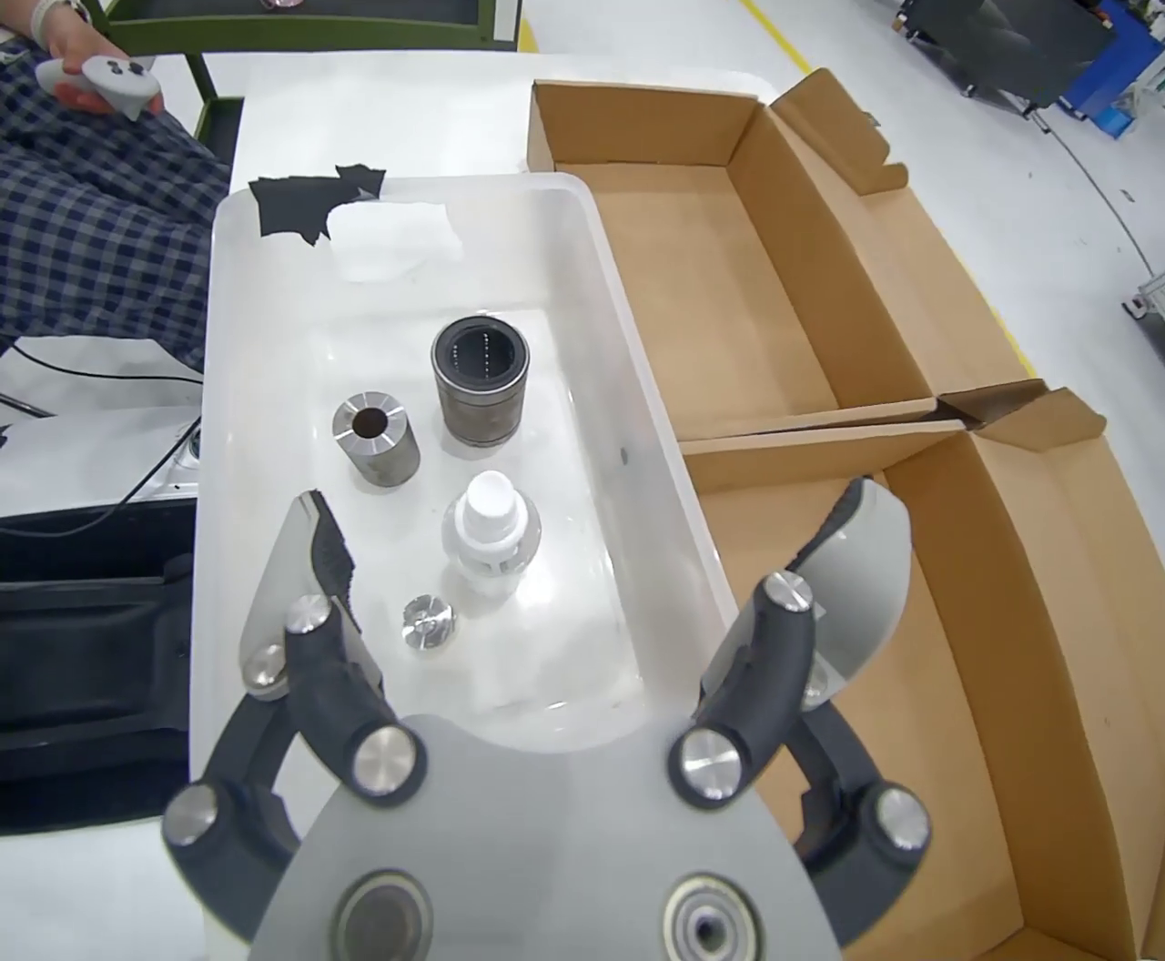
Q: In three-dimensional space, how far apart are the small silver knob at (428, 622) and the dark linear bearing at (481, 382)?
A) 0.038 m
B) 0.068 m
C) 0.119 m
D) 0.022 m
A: C
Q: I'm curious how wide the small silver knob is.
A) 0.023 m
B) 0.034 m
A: A
